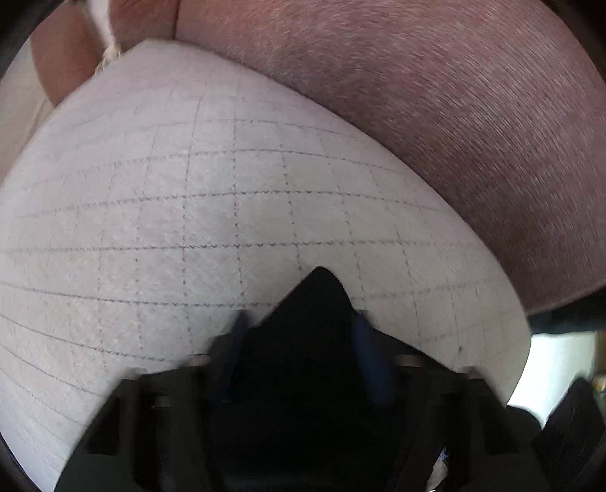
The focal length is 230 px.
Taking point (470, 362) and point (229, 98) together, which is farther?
point (229, 98)

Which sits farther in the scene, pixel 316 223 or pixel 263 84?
pixel 263 84

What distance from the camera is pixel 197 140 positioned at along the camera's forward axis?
15.3 cm

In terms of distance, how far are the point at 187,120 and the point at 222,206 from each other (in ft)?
0.31

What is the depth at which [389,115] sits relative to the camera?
7.00 inches

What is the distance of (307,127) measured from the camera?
0.17 meters

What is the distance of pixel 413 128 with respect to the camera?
0.17 metres

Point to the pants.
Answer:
[314, 303]

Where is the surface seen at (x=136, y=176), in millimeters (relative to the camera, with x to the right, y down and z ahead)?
(-125, -58, 137)

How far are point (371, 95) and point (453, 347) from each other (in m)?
0.23

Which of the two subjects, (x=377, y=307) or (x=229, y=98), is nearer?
(x=377, y=307)

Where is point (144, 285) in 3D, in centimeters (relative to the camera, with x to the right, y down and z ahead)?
(-9.8, 2.0, 12.0)

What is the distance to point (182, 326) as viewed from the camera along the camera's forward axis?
0.12 metres

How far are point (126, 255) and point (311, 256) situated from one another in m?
0.12

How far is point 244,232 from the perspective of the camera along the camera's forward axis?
14.0cm

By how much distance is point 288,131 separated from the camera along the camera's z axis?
16.8cm

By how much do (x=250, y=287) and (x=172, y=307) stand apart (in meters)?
0.05

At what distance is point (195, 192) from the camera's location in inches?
5.58
